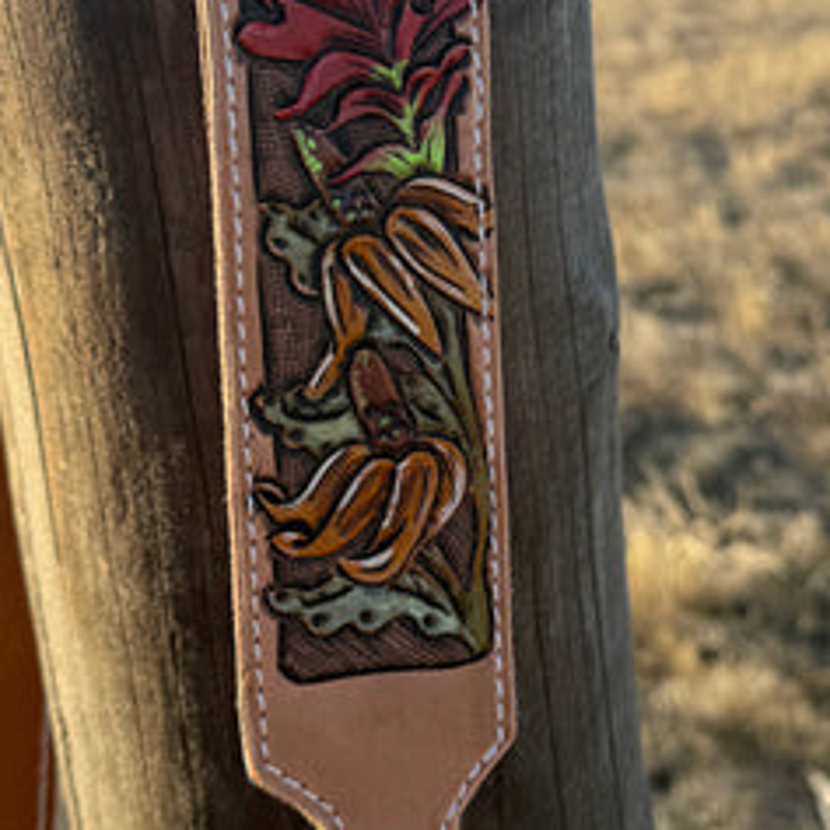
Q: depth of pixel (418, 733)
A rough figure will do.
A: 36 cm
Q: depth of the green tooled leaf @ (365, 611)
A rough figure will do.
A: 36 cm
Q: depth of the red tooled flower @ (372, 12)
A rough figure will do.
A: 36 cm
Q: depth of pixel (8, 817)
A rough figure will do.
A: 49 cm
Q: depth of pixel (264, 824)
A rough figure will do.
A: 39 cm
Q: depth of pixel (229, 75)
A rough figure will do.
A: 35 cm
